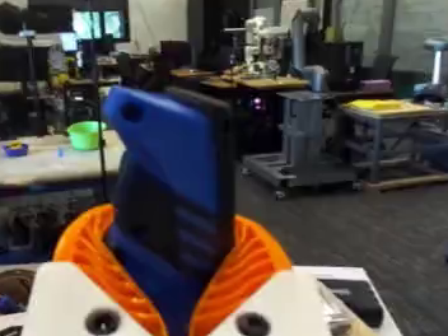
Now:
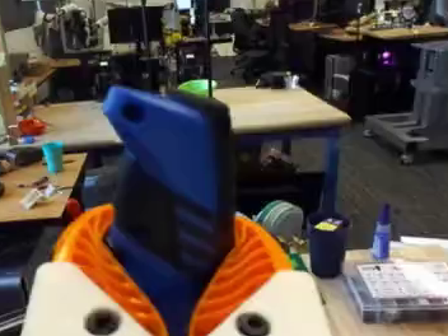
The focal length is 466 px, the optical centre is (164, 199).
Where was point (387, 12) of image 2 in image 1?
[256, 63]
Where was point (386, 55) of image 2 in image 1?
[257, 101]
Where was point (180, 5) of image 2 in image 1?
[65, 47]
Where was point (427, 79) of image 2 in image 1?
[291, 124]
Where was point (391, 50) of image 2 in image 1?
[261, 97]
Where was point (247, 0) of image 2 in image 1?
[131, 45]
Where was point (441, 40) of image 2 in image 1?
[300, 90]
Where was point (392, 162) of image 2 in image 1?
[268, 197]
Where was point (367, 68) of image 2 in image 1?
[241, 112]
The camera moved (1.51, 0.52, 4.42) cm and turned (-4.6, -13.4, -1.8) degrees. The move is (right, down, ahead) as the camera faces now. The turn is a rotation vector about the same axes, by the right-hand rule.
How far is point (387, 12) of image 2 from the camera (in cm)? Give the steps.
Match in image 1: (256, 63)
Lens distortion: small
With the camera's turn undone = (256, 63) rotated by (4.6, 13.4, 1.8) degrees = (387, 13)
Shift in y = 13 - 12 = 1 px, too small to triangulate
Depth by eye: about 467.2 cm
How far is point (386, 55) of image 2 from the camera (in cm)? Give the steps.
Match in image 1: (257, 101)
Lens distortion: small
With the camera's turn undone = (257, 101) rotated by (4.6, 13.4, 1.8) degrees = (386, 56)
Shift in y = 56 - 55 = 1 px, too small to triangulate
Depth by eye: about 472.0 cm
